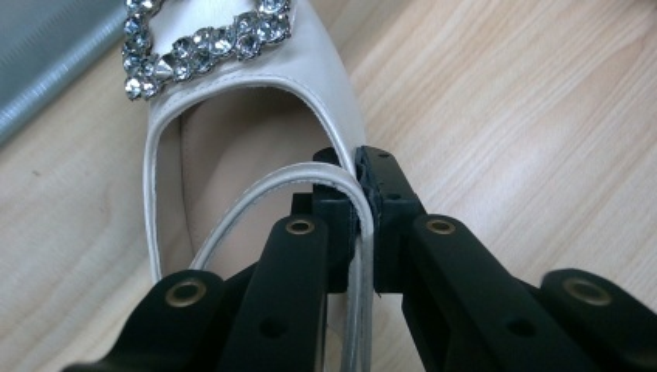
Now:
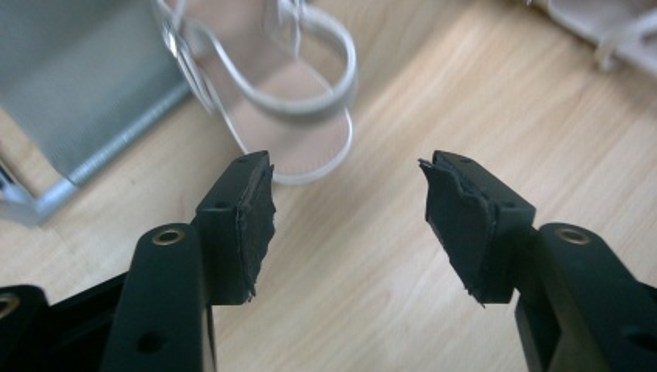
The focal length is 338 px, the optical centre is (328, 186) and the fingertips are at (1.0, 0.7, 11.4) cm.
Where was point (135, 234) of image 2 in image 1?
[45, 245]
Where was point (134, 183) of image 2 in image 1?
[38, 175]
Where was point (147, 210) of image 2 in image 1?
[61, 210]
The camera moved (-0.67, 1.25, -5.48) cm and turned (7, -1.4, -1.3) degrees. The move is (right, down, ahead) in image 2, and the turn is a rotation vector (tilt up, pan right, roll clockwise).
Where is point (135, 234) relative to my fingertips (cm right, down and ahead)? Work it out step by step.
In image 1: (45, 245)
Lens distortion: small
With the camera's turn undone = (45, 245) rotated by (-7, 1.4, 1.3) degrees = (49, 281)
Parallax in x = 49 - 135 = -86 px
Pixels from centre = 49 - 328 = -279 px
Depth = (focal length * move right - pixels from centre * move ahead) / parallax = (338 * (-0.67) - (-279) * (-5.48)) / (-86) = (-226.46 - 1528.92) / (-86) = -1755.38 / (-86) = 20.4 cm
Right of the camera = (x - centre x) * depth / focal length = (135 - 328) * 20.4 / 338 = -11.6 cm
Down from the camera = (y - centre y) * depth / focal length = (234 - 186) * 20.4 / 338 = 2.9 cm
From the fingertips = (right, down, depth) - fingertips = (-11.6, 2.9, 20.4) - (1.0, 0.7, 11.4) = (-12.6, 2.2, 9.0) cm
Between the fingers? no
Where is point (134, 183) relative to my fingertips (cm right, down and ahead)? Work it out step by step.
In image 1: (38, 175)
Lens distortion: small
With the camera's turn undone = (38, 175) rotated by (-7, 1.4, 1.3) degrees = (51, 210)
Parallax in x = 51 - 134 = -83 px
Pixels from centre = 51 - 328 = -277 px
Depth = (focal length * move right - pixels from centre * move ahead) / parallax = (338 * (-0.67) - (-277) * (-5.48)) / (-83) = (-226.46 - 1517.96) / (-83) = -1744.42 / (-83) = 21.0 cm
Right of the camera: about -12.2 cm
Down from the camera: about -0.2 cm
From the fingertips = (right, down, depth) - fingertips = (-12.2, -0.2, 21.0) - (1.0, 0.7, 11.4) = (-13.2, -0.9, 9.6) cm
Between the fingers? no
